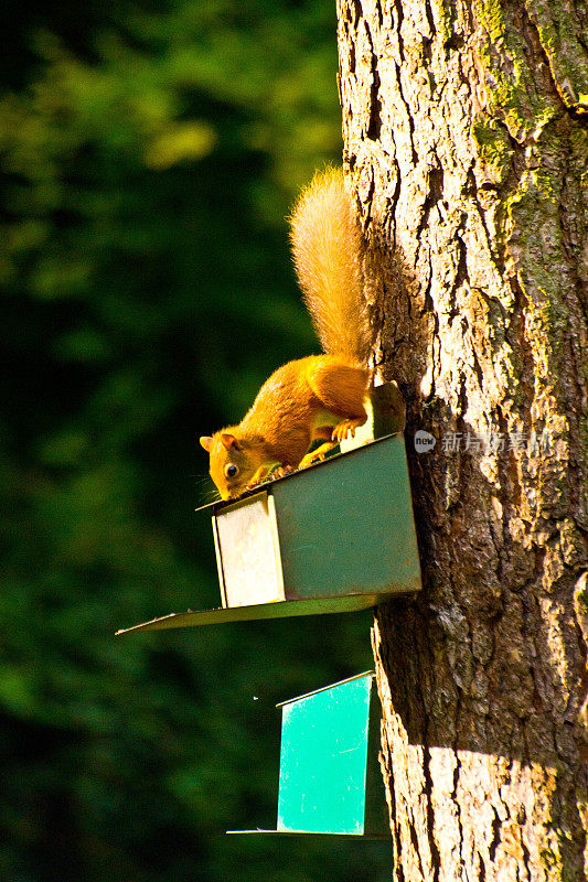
So how long's the bird feeder box at (314, 540) (metres)? 0.27 m
Grasp planning: width of the red squirrel at (312, 377) (metres)? 0.08 m
Based on this photo, what's the distance between the red squirrel at (312, 377) and the bird feeder box at (314, 540) (metres)? 0.20 m
Estimate depth: the bird feeder box at (314, 540). (Unit: metres) 1.24 m
